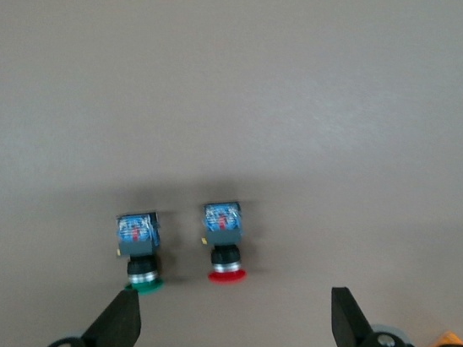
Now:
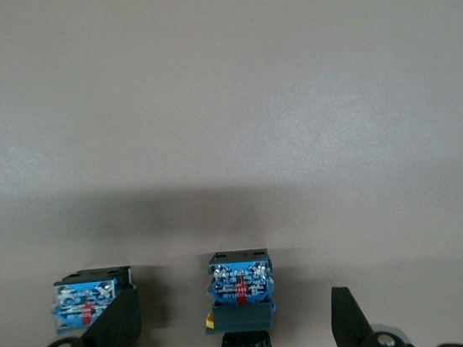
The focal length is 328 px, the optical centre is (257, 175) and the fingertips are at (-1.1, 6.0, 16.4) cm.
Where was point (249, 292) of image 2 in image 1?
[226, 223]
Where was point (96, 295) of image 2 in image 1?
[140, 225]
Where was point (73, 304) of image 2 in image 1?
[127, 229]
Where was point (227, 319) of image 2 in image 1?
[214, 236]
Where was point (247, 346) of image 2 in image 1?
[225, 252]
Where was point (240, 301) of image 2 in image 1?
[221, 228]
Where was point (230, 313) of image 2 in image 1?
[215, 233]
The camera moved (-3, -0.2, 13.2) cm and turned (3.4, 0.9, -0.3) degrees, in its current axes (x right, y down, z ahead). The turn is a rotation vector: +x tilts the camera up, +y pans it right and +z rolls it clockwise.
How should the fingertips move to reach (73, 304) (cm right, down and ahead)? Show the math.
Match in image 1: (127, 229)
Lens distortion: small
Corrected for the turn = (127, 229) rotated by (-3.4, -0.9, 0.3) degrees = (119, 249)
Disparity in y = 249 - 304 = -55 px
Pixels from centre = 249 - 175 = 74 px
Depth = (focal length × move down - pixels from centre × move ahead) / disparity = (328 × (-0.2) - 74 × 13.2) / (-55) = (-65.6 - 976.8) / (-55) = -1042.4 / (-55) = 19.0 cm
Right of the camera = (x - centre x) × depth / focal length = (73 - 257) × 19.0 / 328 = -10.7 cm
Down from the camera = (y - centre y) × depth / focal length = (304 - 175) × 19.0 / 328 = 7.5 cm
From the fingertips = (right, down, depth) - fingertips = (-10.7, 7.5, 19.0) - (-1.1, 6.0, 16.4) = (-9.6, 1.5, 2.6) cm
Would closing now pinch that exact spot? no
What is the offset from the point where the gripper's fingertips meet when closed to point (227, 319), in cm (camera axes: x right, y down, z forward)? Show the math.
Match in image 1: (214, 236)
Lens distortion: small
Corrected for the turn = (214, 236) rotated by (-3.4, -0.9, 0.3) degrees = (208, 256)
Disparity in y = 256 - 319 = -63 px
Pixels from centre = 256 - 175 = 81 px
Depth = (focal length × move down - pixels from centre × move ahead) / disparity = (328 × (-0.2) - 81 × 13.2) / (-63) = (-65.6 - 1069.2) / (-63) = -1134.8 / (-63) = 18.0 cm
Right of the camera = (x - centre x) × depth / focal length = (227 - 257) × 18.0 / 328 = -1.6 cm
Down from the camera = (y - centre y) × depth / focal length = (319 - 175) × 18.0 / 328 = 7.9 cm
From the fingertips = (right, down, depth) - fingertips = (-1.6, 7.9, 18.0) - (-1.1, 6.0, 16.4) = (-0.5, 1.9, 1.6) cm
Would closing now pinch that exact spot? no
